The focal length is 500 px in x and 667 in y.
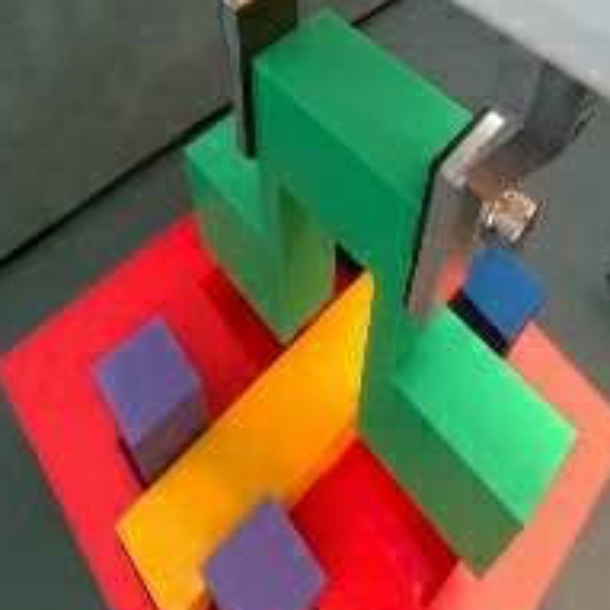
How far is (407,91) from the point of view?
14.0cm

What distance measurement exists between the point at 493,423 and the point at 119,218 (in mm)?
282

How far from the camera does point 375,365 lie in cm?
16.8

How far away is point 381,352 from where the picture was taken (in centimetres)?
16.2

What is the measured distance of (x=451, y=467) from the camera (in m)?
0.160

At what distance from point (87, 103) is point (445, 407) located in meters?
0.295

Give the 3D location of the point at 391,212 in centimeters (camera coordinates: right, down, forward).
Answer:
(2.2, -1.8, 12.8)

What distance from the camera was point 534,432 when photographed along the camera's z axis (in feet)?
0.512

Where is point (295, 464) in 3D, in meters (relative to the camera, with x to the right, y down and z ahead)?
(-0.004, 0.049, 0.204)

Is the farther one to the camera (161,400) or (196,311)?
(196,311)

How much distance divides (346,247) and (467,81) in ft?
1.151

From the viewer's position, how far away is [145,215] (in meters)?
0.356

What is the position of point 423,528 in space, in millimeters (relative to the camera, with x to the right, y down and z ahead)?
(63, 90, 266)

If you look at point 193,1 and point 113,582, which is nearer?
point 113,582

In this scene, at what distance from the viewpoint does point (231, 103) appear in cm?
40.7

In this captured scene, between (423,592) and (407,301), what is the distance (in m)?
0.166

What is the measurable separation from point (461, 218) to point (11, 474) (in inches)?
10.62

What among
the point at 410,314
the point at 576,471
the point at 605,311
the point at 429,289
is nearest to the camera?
the point at 429,289

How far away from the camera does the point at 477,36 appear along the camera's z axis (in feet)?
1.556

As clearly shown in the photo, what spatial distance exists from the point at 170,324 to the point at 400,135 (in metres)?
0.164

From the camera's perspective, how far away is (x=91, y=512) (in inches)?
8.58

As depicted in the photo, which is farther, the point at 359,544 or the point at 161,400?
the point at 359,544

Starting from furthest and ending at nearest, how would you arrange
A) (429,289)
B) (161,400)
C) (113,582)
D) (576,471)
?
1. (576,471)
2. (113,582)
3. (161,400)
4. (429,289)
